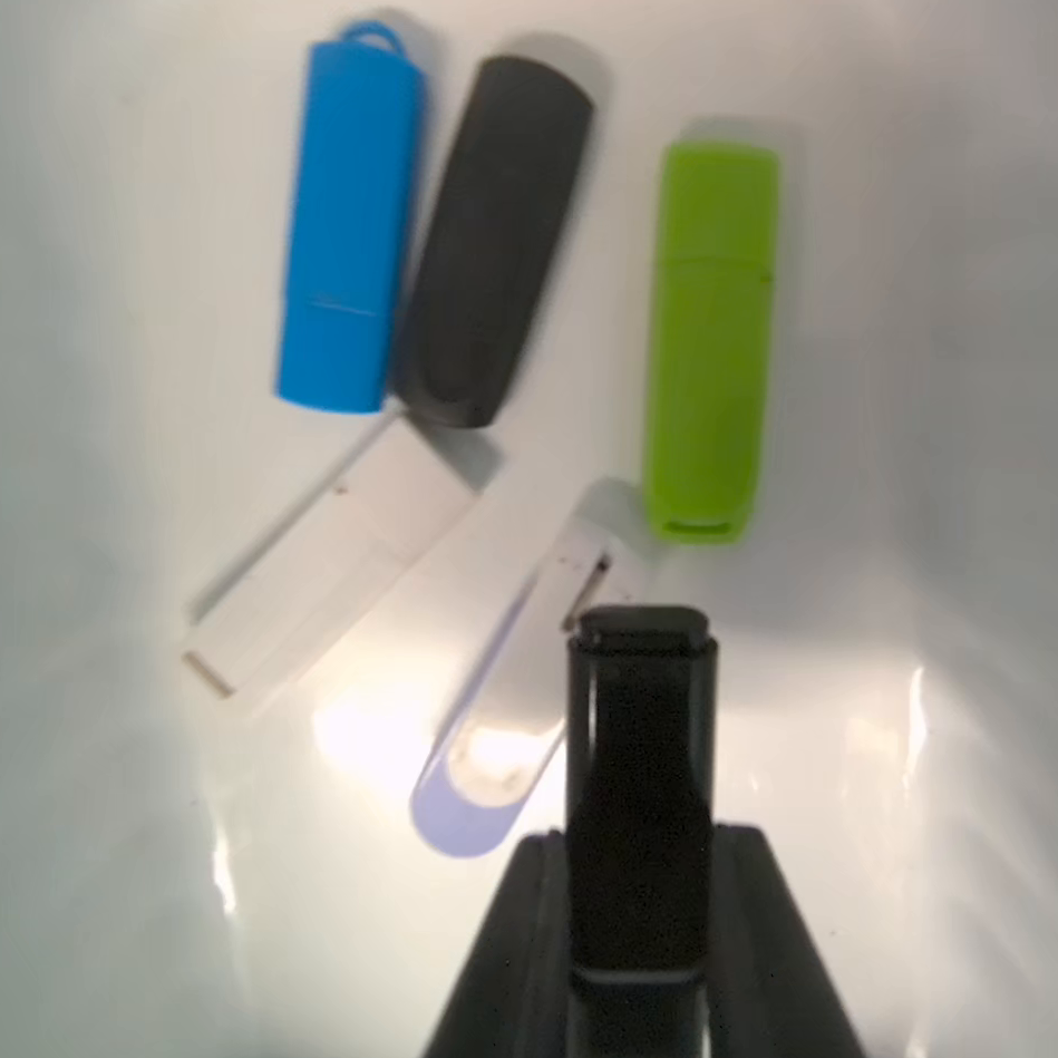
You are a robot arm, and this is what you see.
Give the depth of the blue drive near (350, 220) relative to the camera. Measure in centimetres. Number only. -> 11.5
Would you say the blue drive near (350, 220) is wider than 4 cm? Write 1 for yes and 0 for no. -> 0
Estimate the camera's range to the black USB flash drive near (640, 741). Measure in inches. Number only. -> 3.2
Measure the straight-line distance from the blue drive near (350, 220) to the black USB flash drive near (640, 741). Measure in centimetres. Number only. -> 8.4
